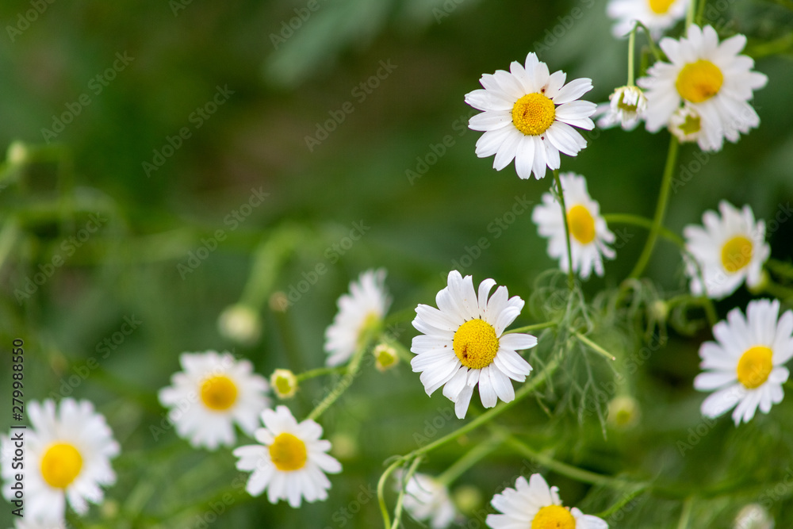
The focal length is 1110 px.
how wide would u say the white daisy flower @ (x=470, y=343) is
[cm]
In reality, the white daisy flower @ (x=470, y=343) is 2.1 cm wide.

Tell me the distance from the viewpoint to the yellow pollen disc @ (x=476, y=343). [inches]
Seen from the camera, the yellow pollen disc @ (x=476, y=343) lies at a depth of 7.4 in.

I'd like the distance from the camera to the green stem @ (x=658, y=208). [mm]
The green stem @ (x=658, y=208) sits 216 mm from the camera.

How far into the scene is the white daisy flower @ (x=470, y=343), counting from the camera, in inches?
The white daisy flower @ (x=470, y=343) appears at a camera distance of 7.4 in.

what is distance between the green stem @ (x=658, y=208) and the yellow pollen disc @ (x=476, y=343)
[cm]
The distance from the green stem @ (x=658, y=208) to the yellow pollen disc @ (x=476, y=343) is 5.3 cm.

